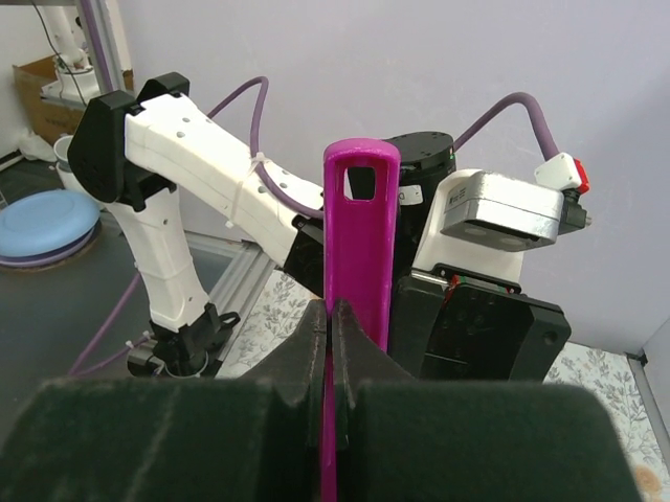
**Question:** Please compute the straight-line distance between the spot at x=196, y=168 and the purple scoop at x=358, y=246. Round it.
**Answer:** ~27 cm

**Question:** How much distance separates the camera from the spot at x=300, y=146? Round it.
**Answer:** ~72 cm

**Question:** Tell me how far into the scene the spot at x=405, y=105 sits, measured from the camera. Round it.
**Answer:** ~63 cm

**Question:** Along the viewing direction, how far away is the purple scoop at x=358, y=246? Round it.
**Answer:** ~13 cm

**Question:** From the camera, how far is the spot at x=545, y=366? Round it.
**Answer:** ~21 cm

**Question:** Checking: how far is the spot at x=545, y=366 from the spot at x=578, y=87? Round it.
**Answer:** ~50 cm

**Question:** From the camera's viewpoint, is the spot at x=490, y=268 closer in than the spot at x=70, y=299? (yes/no)
**Answer:** yes

**Question:** Need depth of the spot at x=578, y=87 from the camera. Round it.
**Answer:** ~55 cm

